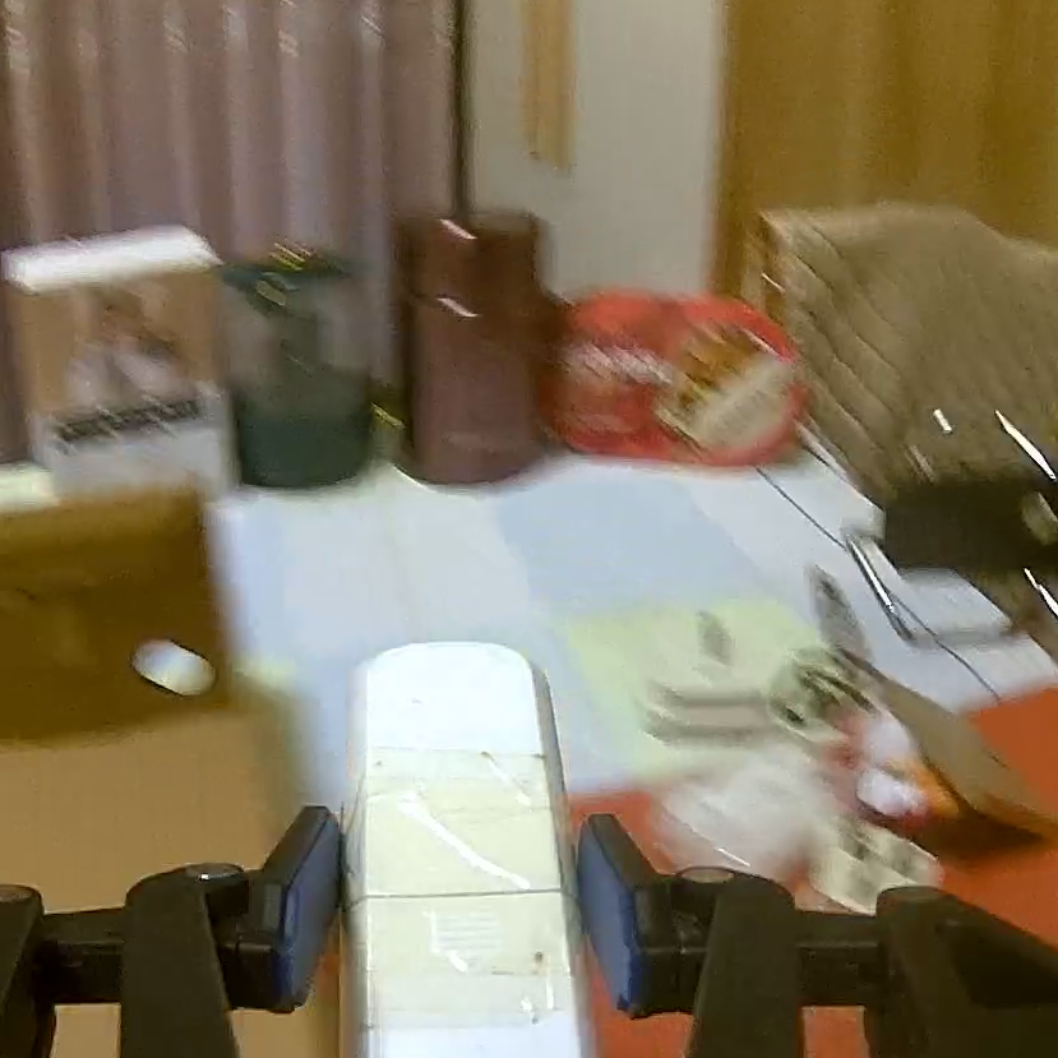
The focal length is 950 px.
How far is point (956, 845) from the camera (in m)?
0.389
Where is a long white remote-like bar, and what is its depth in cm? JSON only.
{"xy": [458, 813], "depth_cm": 14.5}
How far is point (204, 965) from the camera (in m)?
0.082
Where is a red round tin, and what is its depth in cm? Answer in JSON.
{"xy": [675, 373], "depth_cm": 71.3}
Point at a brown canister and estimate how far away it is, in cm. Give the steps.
Location: (471, 347)
Edge pixels: (475, 213), (483, 483)
Apparent size = √((483 − 475)² + (483 − 213)²) = 270 px
Real size ≈ 19.7 cm
Depth = focal length × real size / apparent size = 950 × 19.7 / 270 = 69.3 cm
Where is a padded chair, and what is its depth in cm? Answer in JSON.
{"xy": [924, 341], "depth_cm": 81.9}
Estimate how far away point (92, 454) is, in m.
0.613
